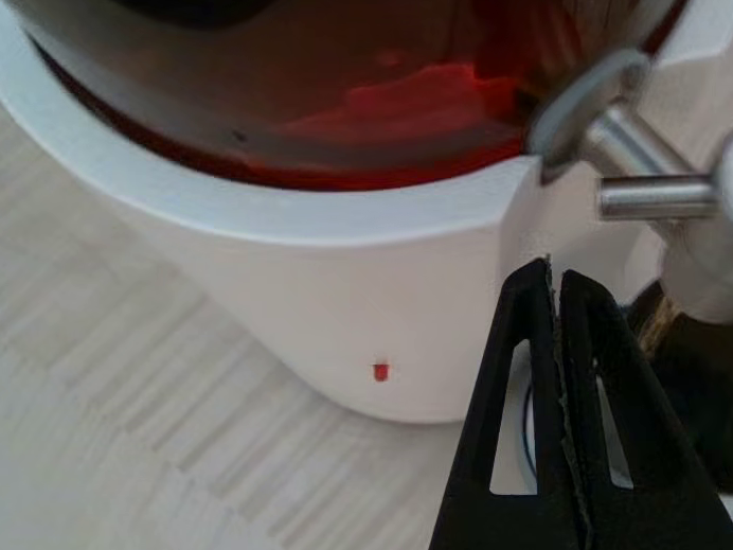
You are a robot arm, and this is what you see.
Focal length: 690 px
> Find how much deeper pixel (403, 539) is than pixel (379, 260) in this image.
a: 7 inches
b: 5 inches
a: 7 inches
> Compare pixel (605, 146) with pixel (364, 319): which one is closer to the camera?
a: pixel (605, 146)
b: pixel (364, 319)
a: pixel (605, 146)
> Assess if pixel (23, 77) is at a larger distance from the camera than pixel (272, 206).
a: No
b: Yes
b: Yes
